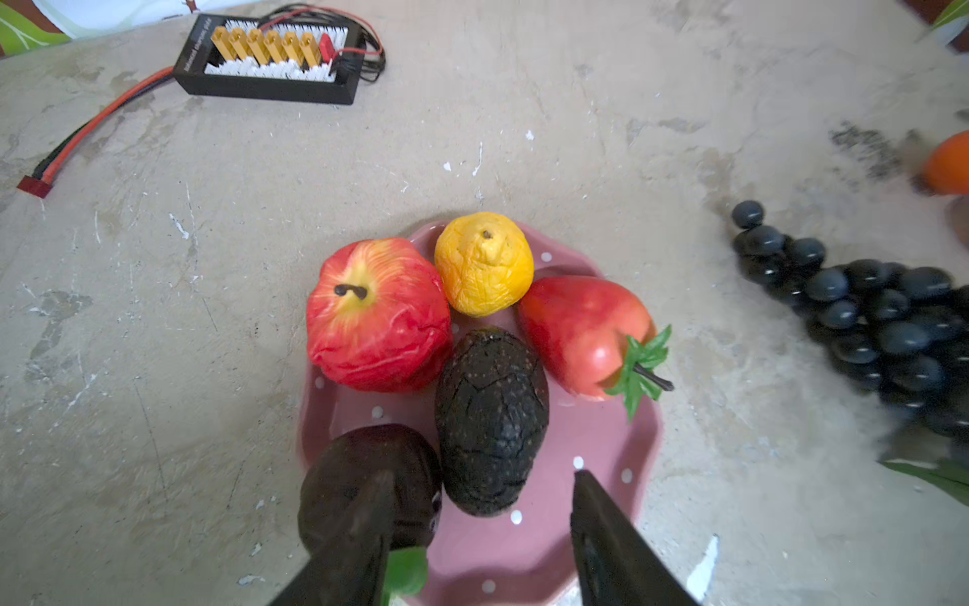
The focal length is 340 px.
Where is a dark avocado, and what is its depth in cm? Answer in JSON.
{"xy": [489, 419], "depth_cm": 14.2}
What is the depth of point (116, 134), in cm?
26.7
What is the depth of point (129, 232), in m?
0.240
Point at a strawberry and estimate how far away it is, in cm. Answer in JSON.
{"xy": [583, 337], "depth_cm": 16.0}
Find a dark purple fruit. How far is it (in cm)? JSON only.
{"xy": [356, 451], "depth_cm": 14.0}
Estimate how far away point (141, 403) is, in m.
0.204
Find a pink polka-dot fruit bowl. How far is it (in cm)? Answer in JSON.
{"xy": [591, 430], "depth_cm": 19.4}
